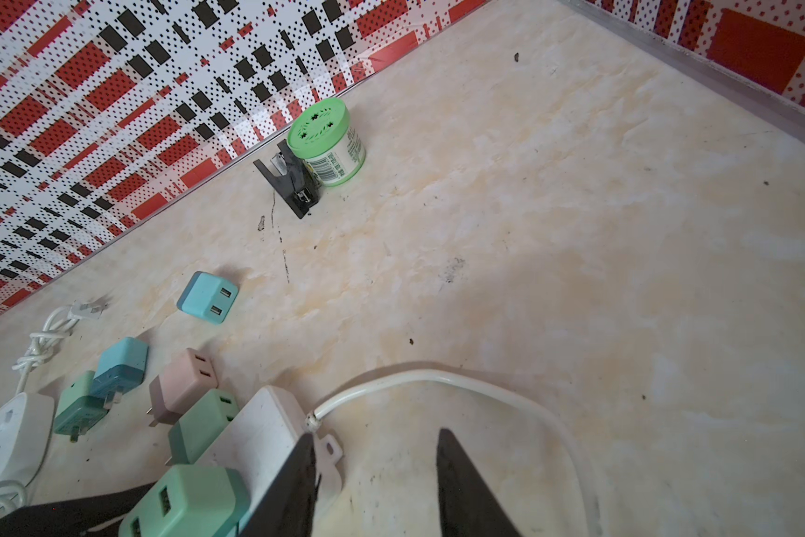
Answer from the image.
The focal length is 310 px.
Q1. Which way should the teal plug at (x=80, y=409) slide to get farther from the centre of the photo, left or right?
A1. left

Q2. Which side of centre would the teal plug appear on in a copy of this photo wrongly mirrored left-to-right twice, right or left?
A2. left

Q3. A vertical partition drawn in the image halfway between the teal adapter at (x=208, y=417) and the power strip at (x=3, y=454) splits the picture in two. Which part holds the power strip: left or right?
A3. left

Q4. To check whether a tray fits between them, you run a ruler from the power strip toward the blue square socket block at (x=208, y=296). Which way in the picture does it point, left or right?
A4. right

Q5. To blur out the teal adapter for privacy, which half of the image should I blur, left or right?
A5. left

